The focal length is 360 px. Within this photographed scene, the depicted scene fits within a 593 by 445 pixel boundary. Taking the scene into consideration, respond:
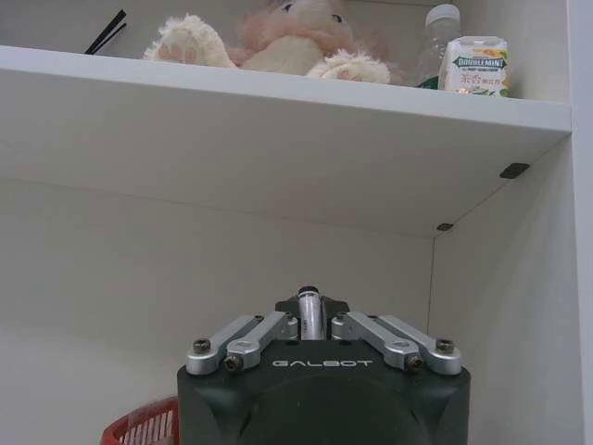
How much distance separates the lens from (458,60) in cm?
25.7

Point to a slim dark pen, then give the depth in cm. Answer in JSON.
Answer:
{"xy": [107, 31], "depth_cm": 50.3}

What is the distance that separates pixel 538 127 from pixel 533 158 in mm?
32

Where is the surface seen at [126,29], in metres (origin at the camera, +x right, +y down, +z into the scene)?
(-0.244, -0.289, 0.529)

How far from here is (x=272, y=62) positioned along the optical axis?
0.354 meters

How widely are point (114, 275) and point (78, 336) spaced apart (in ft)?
0.250

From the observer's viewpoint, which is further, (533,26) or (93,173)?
(93,173)

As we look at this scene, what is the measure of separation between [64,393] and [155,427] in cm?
15.4

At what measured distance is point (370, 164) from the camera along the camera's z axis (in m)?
0.269

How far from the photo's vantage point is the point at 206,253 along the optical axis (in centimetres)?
42.8

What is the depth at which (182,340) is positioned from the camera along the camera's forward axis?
40.1cm

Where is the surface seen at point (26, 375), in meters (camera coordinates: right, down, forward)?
(-0.296, 0.167, 0.401)

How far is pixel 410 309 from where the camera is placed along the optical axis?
0.399 meters

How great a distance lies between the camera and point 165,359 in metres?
0.397

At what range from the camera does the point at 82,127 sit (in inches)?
11.43

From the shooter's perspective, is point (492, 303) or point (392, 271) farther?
point (392, 271)

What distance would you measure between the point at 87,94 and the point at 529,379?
320 mm

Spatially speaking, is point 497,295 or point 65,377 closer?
point 497,295
